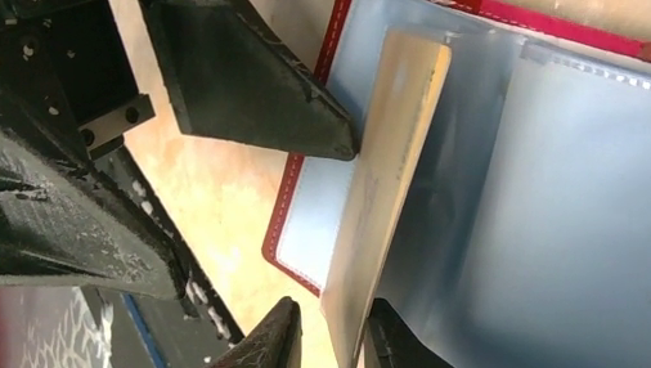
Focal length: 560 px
Operator: closer one? the spot at pixel (39,324) / the spot at pixel (432,263)
Use a full sentence.
Robot: When the spot at pixel (39,324) and the spot at pixel (432,263) are compared by distance to the camera, the closer is the spot at pixel (432,263).
Operator: At what distance from the camera does the spot at pixel (124,355) appear? Use a full sentence.
Robot: The z-distance from the camera to the spot at pixel (124,355) is 32.7 cm.
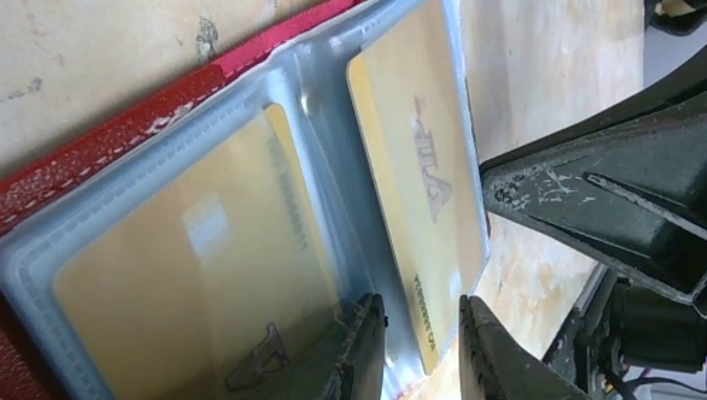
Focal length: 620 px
Operator: closer one? the spot at pixel (572,109) / the spot at pixel (243,352)
Use a full sentence.
Robot: When the spot at pixel (572,109) and the spot at pixel (243,352) are compared by distance to the camera, the closer is the spot at pixel (243,352).
Operator: At what distance from the camera does the spot at pixel (293,82) appear? Use a full sentence.
Robot: The z-distance from the camera to the spot at pixel (293,82) is 11.8 cm.
